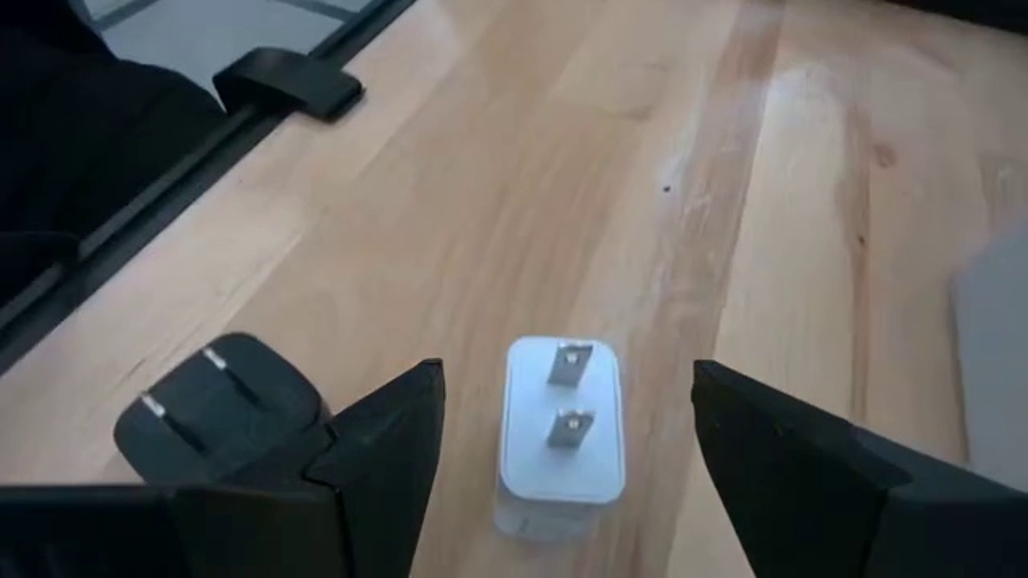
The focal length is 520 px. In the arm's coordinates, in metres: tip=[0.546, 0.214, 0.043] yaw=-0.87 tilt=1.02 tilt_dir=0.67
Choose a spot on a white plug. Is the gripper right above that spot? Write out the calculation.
White plug: pixel (561, 413)
Going straight down, the gripper lands at: (566, 379)
Offset right in the image: about -0.003 m
Offset up in the image: about -0.012 m
Image right, in the arm's axes = (cos(yaw), sin(yaw)) = (cos(-0.87), sin(-0.87)) = (0.645, -0.764)
Image up, in the arm's axes = (-sin(yaw), cos(yaw)) = (0.764, 0.645)
Move = offset right * image right + offset up * image up = -0.003 * (0.645, -0.764) + (-0.012) * (0.764, 0.645) = (-0.011, -0.005) m
Goal = tip + move = (0.546, 0.214) + (-0.011, -0.005) = (0.535, 0.209) m
Distance to move = sqrt((-0.011)^2 + (-0.005)^2) = 0.012 m
Lined up (within 0.02 m)? 0.012 < 0.02, so yes
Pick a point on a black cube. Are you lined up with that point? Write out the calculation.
Black cube: pixel (217, 413)
Going straight down, the gripper lands at: (566, 379)
Offset right in the image: about -0.069 m
Offset up in the image: about -0.010 m
Image right, in the arm's axes = (cos(yaw), sin(yaw)) = (cos(-0.87), sin(-0.87)) = (0.645, -0.764)
Image up, in the arm's axes = (-sin(yaw), cos(yaw)) = (0.764, 0.645)
Move = offset right * image right + offset up * image up = -0.069 * (0.645, -0.764) + (-0.010) * (0.764, 0.645) = (-0.052, 0.046) m
Goal = tip + move = (0.546, 0.214) + (-0.052, 0.046) = (0.494, 0.260) m
Distance to move = sqrt((-0.052)^2 + 0.046^2) = 0.069 m
Lined up (within 0.02 m)? 0.069 >= 0.02, so no
